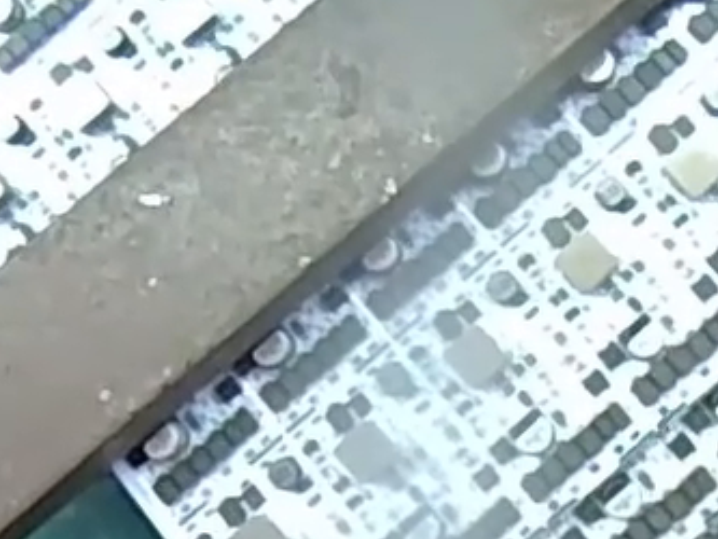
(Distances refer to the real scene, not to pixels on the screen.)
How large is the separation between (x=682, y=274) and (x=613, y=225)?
1.4 centimetres

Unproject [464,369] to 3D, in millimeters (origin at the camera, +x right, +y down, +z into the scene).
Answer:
(18, 17, 221)

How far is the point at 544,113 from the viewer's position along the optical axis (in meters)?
0.22

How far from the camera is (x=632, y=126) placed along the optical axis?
0.720 ft

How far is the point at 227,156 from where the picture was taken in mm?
211

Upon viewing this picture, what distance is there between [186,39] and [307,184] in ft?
0.15

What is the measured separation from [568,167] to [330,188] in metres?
0.04

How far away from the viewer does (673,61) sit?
0.22m

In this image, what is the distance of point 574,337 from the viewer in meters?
0.22

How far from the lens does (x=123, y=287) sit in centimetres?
21.2

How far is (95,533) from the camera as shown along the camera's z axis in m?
0.26

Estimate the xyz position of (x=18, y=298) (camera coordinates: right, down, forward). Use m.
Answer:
(-0.056, 0.005, 0.217)

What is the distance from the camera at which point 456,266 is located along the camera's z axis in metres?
0.22

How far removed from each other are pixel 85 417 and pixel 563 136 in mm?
92

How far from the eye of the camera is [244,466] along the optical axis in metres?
0.23

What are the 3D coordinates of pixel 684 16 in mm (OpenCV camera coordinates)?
(56, -44, 219)
